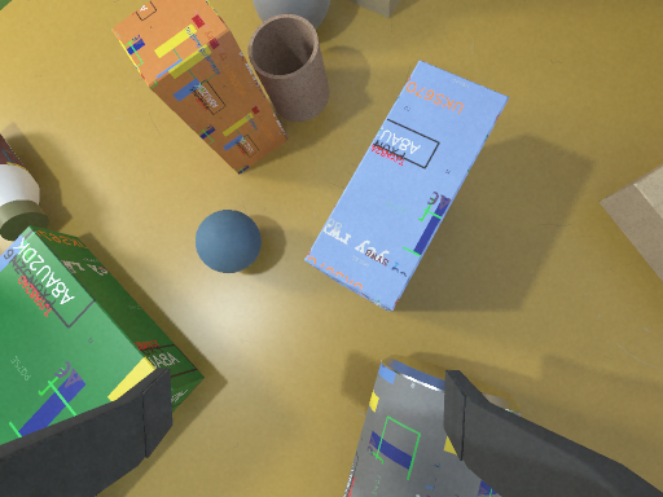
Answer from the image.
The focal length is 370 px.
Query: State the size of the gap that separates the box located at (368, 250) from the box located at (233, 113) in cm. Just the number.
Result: 8.6
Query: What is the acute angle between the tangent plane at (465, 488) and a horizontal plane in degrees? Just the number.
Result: 18
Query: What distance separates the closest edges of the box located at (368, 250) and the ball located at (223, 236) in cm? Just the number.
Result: 5.6
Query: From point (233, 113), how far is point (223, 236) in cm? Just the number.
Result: 7.4
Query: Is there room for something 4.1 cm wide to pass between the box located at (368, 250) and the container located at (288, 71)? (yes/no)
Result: yes
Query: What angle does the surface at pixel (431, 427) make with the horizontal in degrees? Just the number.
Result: 14
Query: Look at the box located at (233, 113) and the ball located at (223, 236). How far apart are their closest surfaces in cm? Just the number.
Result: 3.4
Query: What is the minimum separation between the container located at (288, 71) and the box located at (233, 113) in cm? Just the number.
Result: 0.5
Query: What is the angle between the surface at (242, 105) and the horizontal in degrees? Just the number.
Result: 90
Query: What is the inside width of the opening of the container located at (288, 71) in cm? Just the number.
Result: 4.0
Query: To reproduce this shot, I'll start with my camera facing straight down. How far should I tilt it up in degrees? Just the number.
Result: 12
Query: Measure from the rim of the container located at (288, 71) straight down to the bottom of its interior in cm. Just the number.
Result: 5.1
